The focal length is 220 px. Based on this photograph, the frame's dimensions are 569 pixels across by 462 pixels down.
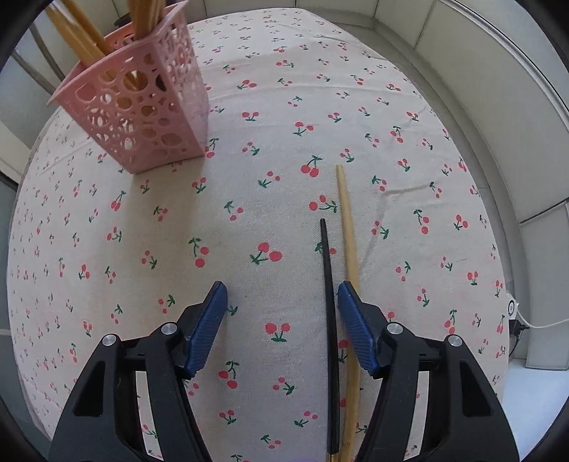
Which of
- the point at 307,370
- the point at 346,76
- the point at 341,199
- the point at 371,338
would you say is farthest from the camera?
the point at 346,76

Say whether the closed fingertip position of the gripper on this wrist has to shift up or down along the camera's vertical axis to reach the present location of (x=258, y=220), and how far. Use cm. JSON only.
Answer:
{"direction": "up", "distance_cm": 4.2}

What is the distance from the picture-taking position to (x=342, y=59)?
18.4 centimetres

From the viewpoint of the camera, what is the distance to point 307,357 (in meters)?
0.109

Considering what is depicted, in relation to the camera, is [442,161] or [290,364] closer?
[290,364]

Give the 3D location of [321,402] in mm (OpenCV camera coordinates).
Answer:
(22, 102, 101)

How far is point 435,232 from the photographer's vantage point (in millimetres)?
131

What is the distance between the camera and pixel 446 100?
20.43 inches

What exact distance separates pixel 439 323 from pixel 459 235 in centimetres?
6.9

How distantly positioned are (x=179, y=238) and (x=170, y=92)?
8.8 centimetres

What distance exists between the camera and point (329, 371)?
0.106m

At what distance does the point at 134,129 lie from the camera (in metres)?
0.099

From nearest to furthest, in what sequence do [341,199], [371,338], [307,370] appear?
[371,338]
[307,370]
[341,199]

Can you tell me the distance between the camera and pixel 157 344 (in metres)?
0.064

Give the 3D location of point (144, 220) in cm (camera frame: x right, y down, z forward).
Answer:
(-9.8, -0.8, 13.2)

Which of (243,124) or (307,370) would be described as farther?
(243,124)

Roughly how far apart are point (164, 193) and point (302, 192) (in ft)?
0.315

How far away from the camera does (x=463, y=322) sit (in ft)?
0.367

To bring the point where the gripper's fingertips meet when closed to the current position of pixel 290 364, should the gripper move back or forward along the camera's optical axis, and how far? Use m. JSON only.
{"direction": "back", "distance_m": 0.022}

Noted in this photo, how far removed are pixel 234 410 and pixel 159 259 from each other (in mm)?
108

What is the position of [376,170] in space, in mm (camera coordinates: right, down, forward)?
(66, -44, 143)

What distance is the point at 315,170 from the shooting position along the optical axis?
0.142m

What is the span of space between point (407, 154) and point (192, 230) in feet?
0.557

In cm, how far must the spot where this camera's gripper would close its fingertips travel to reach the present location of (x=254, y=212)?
5.0

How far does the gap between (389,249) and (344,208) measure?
39 mm

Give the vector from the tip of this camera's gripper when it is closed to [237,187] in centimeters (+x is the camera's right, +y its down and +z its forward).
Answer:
(-3.0, -6.3, 0.7)

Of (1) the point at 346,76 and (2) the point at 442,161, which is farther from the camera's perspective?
(1) the point at 346,76
